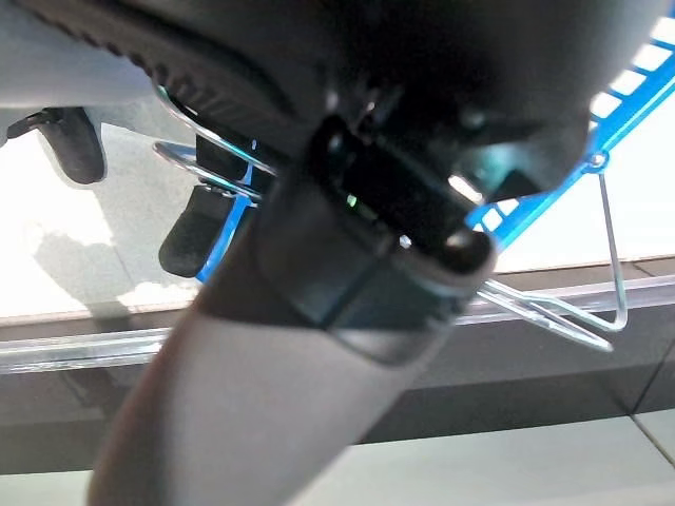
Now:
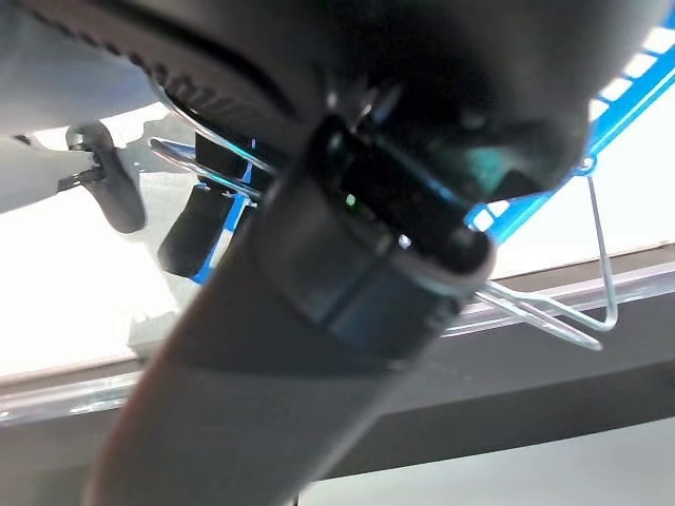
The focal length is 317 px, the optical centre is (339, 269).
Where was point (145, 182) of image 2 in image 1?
[106, 129]
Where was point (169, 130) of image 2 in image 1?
hidden
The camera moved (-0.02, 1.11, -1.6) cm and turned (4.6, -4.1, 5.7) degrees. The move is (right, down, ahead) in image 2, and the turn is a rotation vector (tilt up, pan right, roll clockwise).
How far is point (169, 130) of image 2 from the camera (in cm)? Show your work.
Same point in image 1: hidden, so can't triangulate
Estimated depth ≈ 44.5 cm
